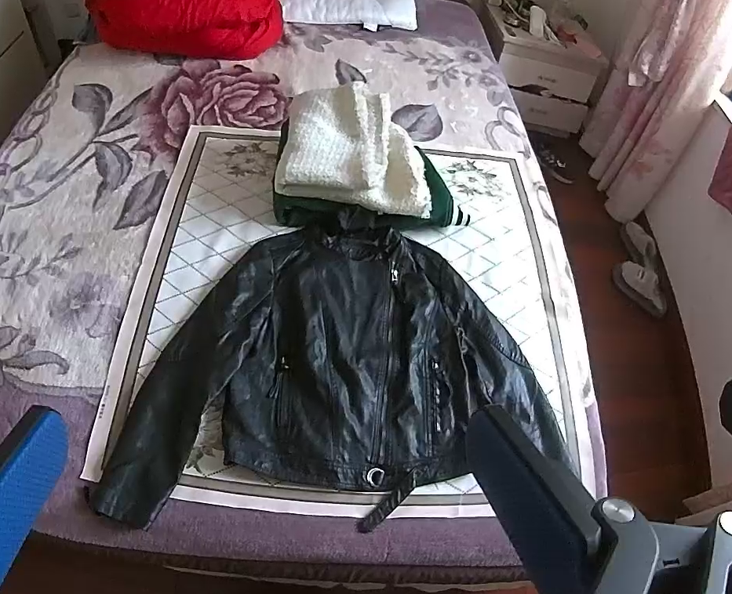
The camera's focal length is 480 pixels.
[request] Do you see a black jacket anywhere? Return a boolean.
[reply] True
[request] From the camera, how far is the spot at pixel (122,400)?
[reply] 85.1 centimeters.
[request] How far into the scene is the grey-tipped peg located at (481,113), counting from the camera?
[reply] I don't see any grey-tipped peg in this image.
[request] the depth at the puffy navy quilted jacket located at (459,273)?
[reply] I don't see a puffy navy quilted jacket.
